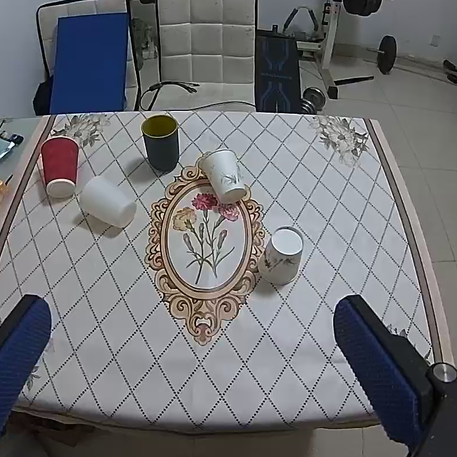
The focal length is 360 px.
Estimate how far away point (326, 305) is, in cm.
57.0
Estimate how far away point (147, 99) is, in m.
1.502
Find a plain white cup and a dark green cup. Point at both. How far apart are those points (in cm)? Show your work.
Plain white cup: at (101, 199), depth ≈ 65.9 cm
Dark green cup: at (159, 131), depth ≈ 74.8 cm
Gap in the image plane ≈ 17.6 cm
Depth gap = 74.8 − 65.9 = 8.9 cm
Straight-line distance = √(gap in the image plane² + depth gap²) = √(17.6² + 8.9²) = 19.7 cm
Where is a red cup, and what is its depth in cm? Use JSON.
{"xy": [60, 152], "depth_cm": 73.7}
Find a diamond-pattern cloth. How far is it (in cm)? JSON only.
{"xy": [118, 360], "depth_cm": 52.7}
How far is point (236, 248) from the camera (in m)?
0.654
